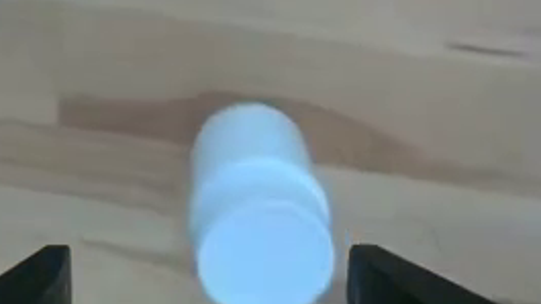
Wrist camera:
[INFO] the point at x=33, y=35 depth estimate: 21.1 cm
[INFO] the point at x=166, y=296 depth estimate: 25.4 cm
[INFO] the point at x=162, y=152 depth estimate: 23.1 cm
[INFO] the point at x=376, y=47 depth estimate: 22.4 cm
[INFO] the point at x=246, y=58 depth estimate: 22.1 cm
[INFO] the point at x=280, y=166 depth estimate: 18.1 cm
